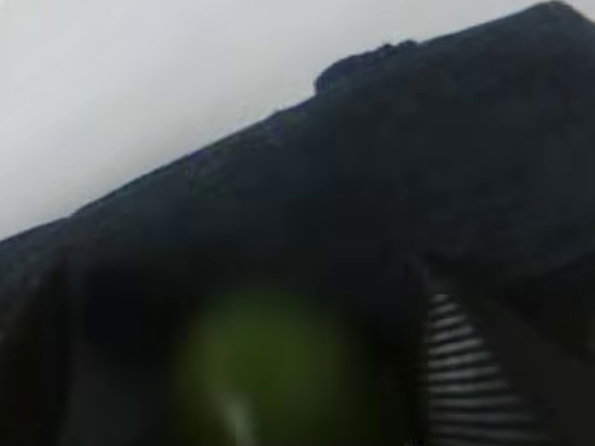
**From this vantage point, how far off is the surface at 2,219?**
412 millimeters

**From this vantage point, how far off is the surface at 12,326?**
91 millimeters

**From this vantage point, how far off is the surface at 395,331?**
116 millimeters

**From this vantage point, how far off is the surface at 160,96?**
424 millimeters

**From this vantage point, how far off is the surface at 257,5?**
439 millimeters

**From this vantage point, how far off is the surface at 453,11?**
393 millimeters

